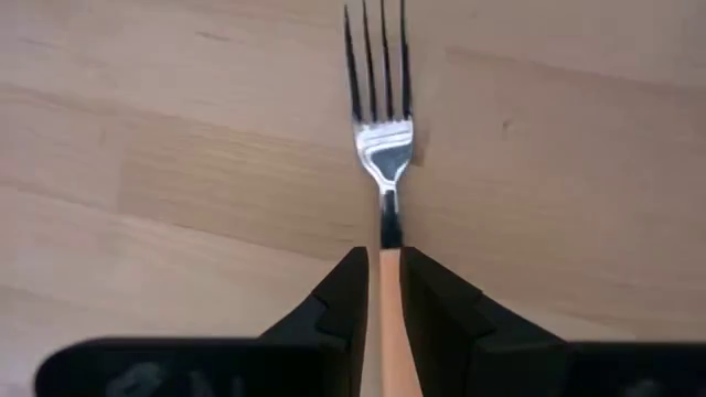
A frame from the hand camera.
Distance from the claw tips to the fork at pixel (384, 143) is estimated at 0.050 m.
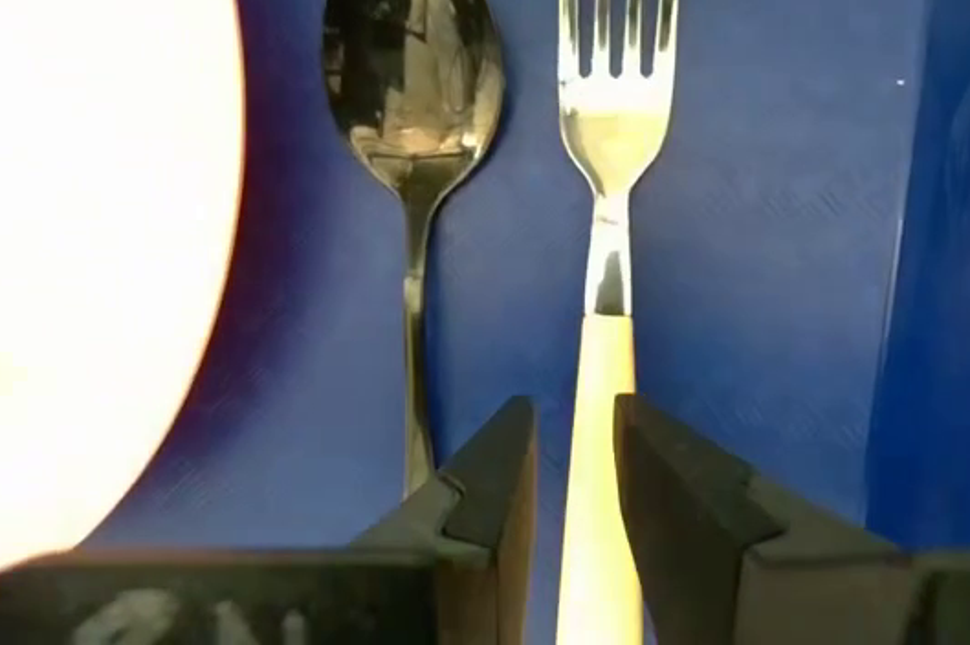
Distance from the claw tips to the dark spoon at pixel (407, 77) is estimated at 0.076 m.
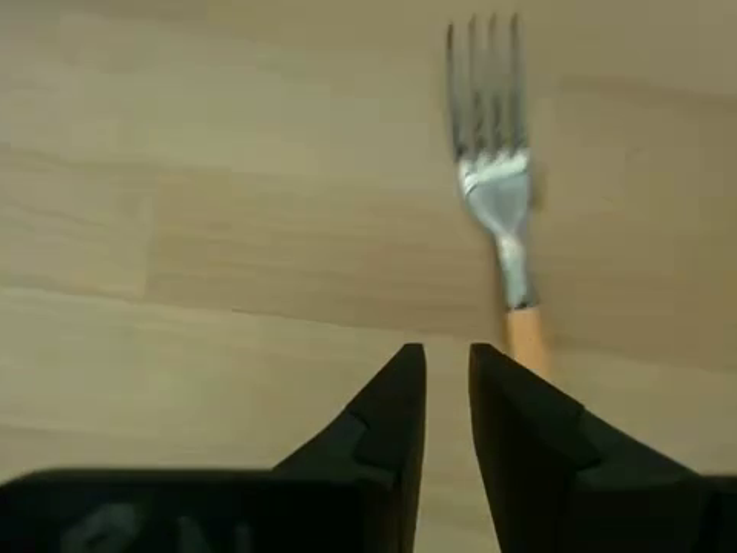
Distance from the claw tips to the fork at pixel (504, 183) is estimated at 0.078 m.
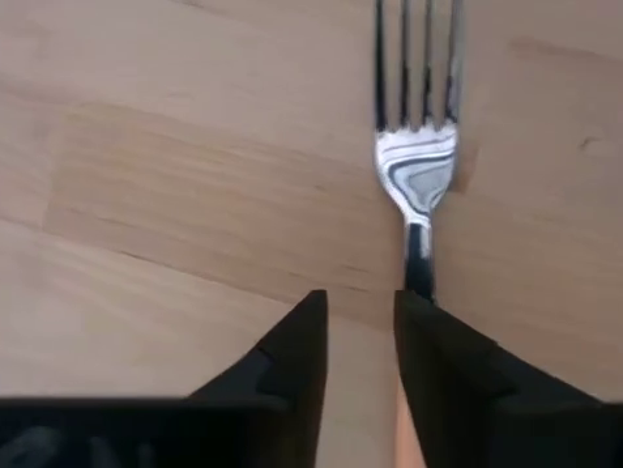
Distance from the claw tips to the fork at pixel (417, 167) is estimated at 0.043 m.
